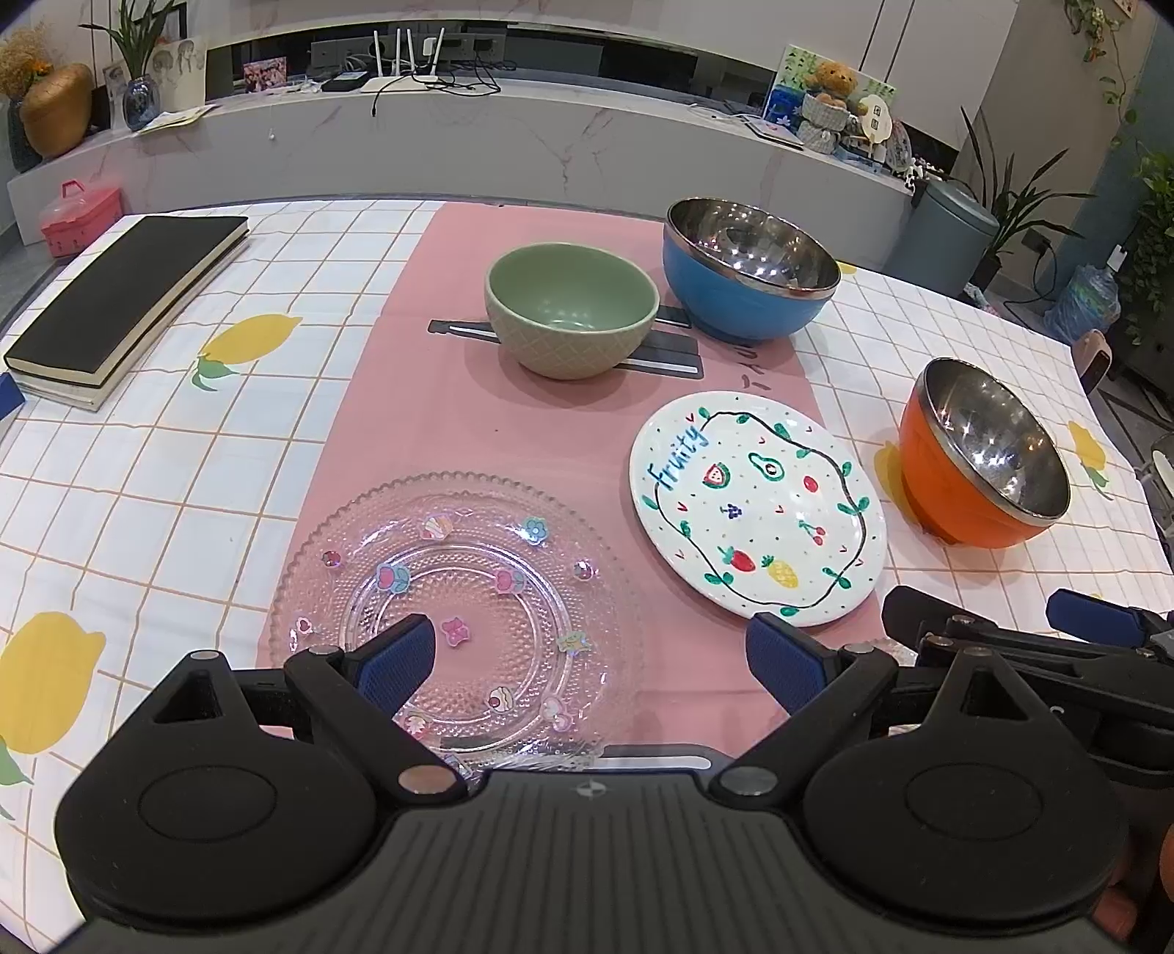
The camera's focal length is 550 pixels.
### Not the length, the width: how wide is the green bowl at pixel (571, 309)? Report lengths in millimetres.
96 millimetres

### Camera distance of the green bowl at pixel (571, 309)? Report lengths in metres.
0.341 metres

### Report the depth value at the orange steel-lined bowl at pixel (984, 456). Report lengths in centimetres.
28.2 centimetres

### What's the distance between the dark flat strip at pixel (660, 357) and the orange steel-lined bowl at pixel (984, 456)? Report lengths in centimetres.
22.6 centimetres

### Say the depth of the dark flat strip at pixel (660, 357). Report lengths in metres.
0.355 metres

